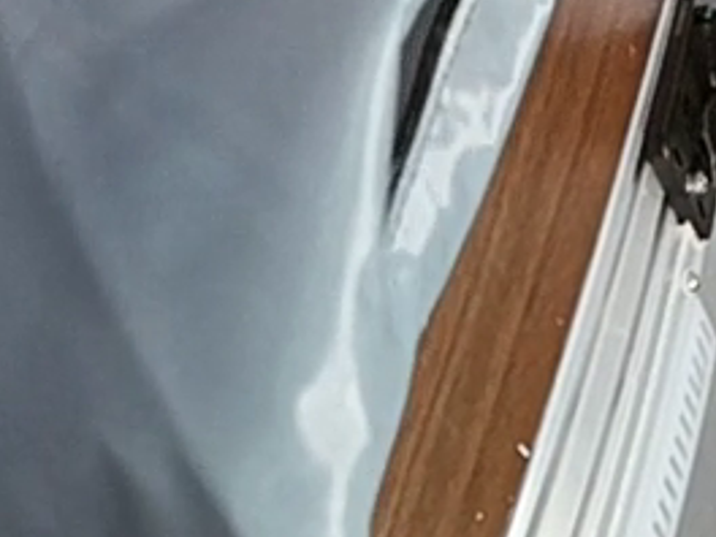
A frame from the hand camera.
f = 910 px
Depth to pixel <500, 535>, please. Answer in inches.
=> Maybe 11.2 inches.
Depth to pixel <39, 280>, please. Answer in inches.
=> Maybe 3.6 inches.
Depth to pixel <481, 334>, please. Answer in inches.
=> Maybe 11.3 inches.
Depth to pixel <456, 334>, please. Answer in inches.
=> Maybe 10.9 inches.
Depth to pixel <120, 66>, please. Answer in inches.
=> Maybe 3.9 inches.
Depth to pixel <443, 486>, please. Answer in inches.
=> Maybe 10.4 inches.
